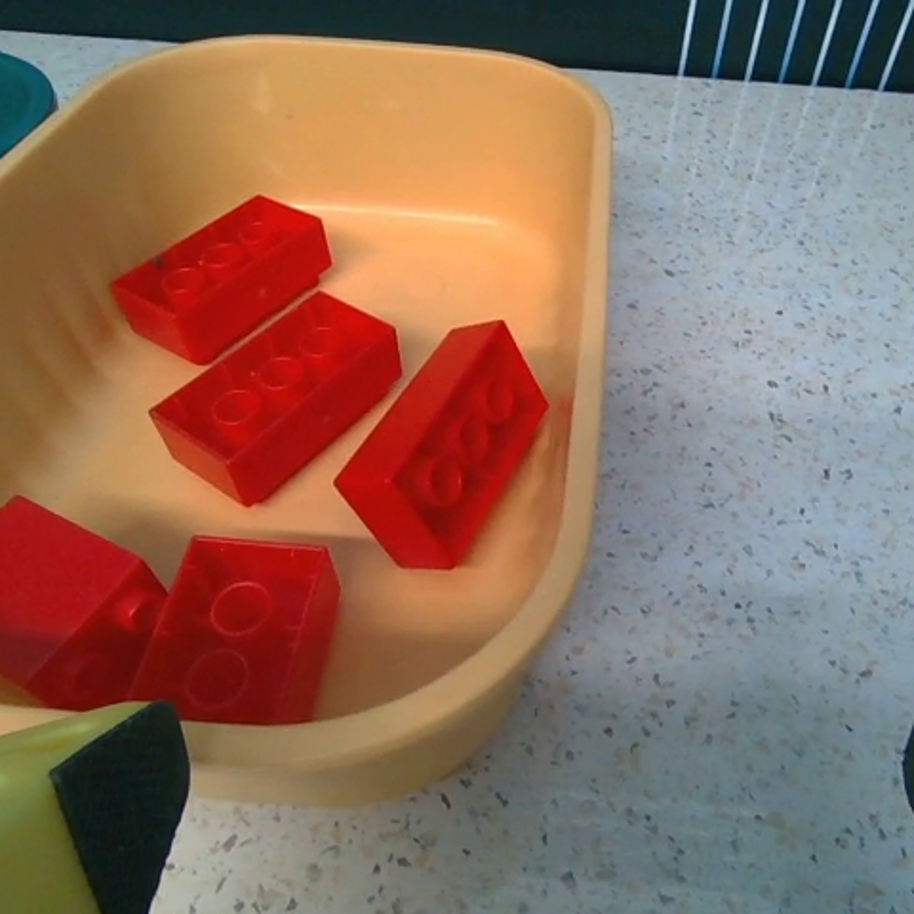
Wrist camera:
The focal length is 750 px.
[request] Need the farther of the small red plastic brick @ column 198, row 296 and the red lego @ column 258, row 414 from the camera.
A: the small red plastic brick
B: the red lego
[reply] A
[request] Give me the depth of the orange tray @ column 452, row 170.
A: 12.4 centimetres
B: 18.8 centimetres
C: 42.9 centimetres
D: 28.4 centimetres
[reply] D
[request] How wide is the red lego @ column 258, row 414 where the fingers would close on it?
A: 6.0 centimetres
B: 3.6 centimetres
C: 9.9 centimetres
D: 2.2 centimetres
[reply] B
[request] What length does the red lego @ column 258, row 414 have?
A: 6.8 centimetres
B: 2.2 centimetres
C: 3.2 centimetres
D: 4.7 centimetres
[reply] A
